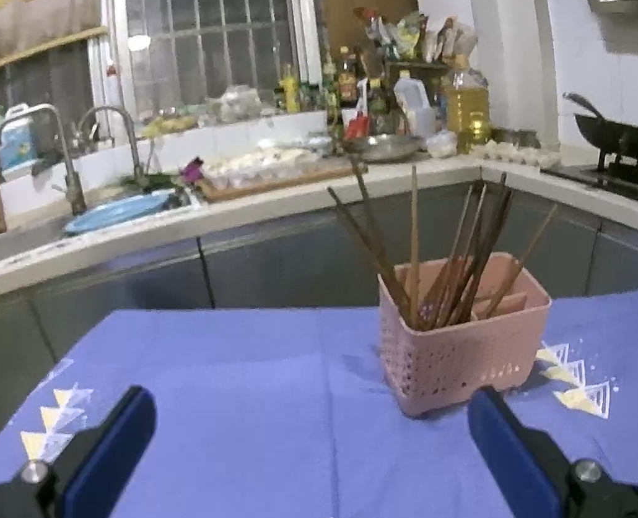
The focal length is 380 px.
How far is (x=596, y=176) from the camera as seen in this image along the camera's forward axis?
0.77 m

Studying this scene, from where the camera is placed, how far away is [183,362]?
0.45 metres

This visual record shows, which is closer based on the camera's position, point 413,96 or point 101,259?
point 101,259

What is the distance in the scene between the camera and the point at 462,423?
0.33m

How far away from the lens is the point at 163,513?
0.25 meters

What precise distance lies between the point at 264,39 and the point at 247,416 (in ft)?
4.77

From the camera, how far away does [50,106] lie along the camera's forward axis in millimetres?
792

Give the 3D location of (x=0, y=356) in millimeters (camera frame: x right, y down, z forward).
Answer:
(-688, 195, 592)

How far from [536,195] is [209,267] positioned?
30.53 inches

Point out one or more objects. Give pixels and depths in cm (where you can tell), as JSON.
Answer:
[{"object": "blue tablecloth", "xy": [243, 443], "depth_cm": 32.8}, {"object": "pink perforated utensil holder", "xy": [460, 344], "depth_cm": 31.6}, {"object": "wok", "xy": [627, 140]}, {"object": "kitchen counter", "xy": [181, 233], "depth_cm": 70.3}]

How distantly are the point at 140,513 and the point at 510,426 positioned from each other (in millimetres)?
317

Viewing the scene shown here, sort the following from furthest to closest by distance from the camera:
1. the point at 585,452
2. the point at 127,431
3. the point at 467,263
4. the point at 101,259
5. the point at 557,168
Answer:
the point at 557,168 > the point at 101,259 > the point at 467,263 > the point at 585,452 > the point at 127,431

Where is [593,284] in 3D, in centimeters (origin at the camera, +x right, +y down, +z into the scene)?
(62.7, 4.6, 71.0)

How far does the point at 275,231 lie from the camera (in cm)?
79.1

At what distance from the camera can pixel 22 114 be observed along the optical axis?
76.2 cm

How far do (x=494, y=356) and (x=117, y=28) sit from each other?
143.0 centimetres

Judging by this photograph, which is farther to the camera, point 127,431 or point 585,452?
point 585,452

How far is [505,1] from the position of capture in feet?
3.52
